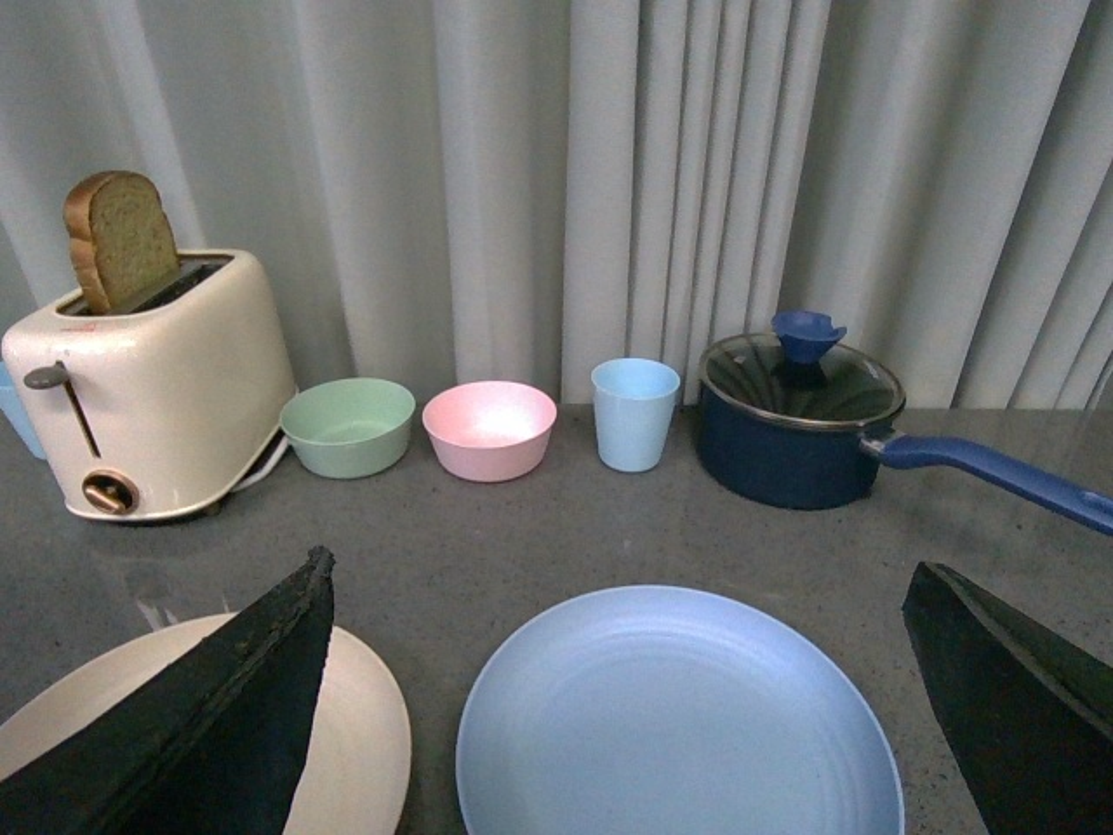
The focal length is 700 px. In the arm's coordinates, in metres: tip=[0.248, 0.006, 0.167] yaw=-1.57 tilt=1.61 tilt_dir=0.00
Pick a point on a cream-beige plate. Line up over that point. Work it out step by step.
Cream-beige plate: pixel (353, 783)
Spot straight below the gripper: below the image
Offset right in the image ≈ -0.118 m
Offset up in the image ≈ 0.147 m
Image right, in the arm's axes = (cos(yaw), sin(yaw)) = (cos(-1.57), sin(-1.57)) = (0.001, -1.000)
Image up, in the arm's axes = (-sin(yaw), cos(yaw)) = (1.000, 0.001)
Move = offset right * image right + offset up * image up = -0.118 * (0.001, -1.000) + 0.147 * (1.000, 0.001) = (0.147, 0.118) m
New position = tip + move = (0.248, 0.006) + (0.147, 0.118) = (0.395, 0.124) m
Length of the move = sqrt(0.147^2 + 0.118^2) = 0.189 m
Lined up before the move (within 0.02 m)? 0.189 >= 0.02, so no
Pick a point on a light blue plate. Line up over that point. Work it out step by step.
Light blue plate: pixel (644, 708)
Spot straight below the gripper: below the image
Offset right in the image ≈ 0.036 m
Offset up in the image ≈ 0.199 m
Image right, in the arm's axes = (cos(yaw), sin(yaw)) = (cos(-1.57), sin(-1.57)) = (0.001, -1.000)
Image up, in the arm's axes = (-sin(yaw), cos(yaw)) = (1.000, 0.001)
Move = offset right * image right + offset up * image up = 0.036 * (0.001, -1.000) + 0.199 * (1.000, 0.001) = (0.199, -0.036) m
New position = tip + move = (0.248, 0.006) + (0.199, -0.036) = (0.447, -0.030) m
Length of the move = sqrt(0.199^2 + (-0.036)^2) = 0.202 m
Lined up before the move (within 0.02 m)? 0.202 >= 0.02, so no
